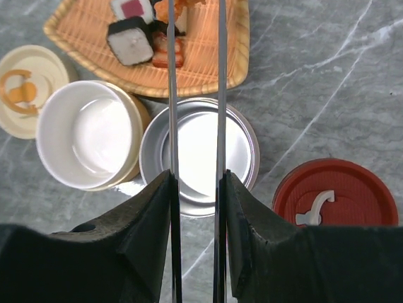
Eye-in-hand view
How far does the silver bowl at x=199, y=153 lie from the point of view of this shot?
Roughly 12.0 inches.
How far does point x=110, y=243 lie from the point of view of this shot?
Roughly 2.5 inches.
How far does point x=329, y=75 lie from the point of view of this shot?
Roughly 11.1 inches.
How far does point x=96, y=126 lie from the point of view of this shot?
Roughly 12.7 inches.
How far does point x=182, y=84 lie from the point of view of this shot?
Roughly 11.5 inches.
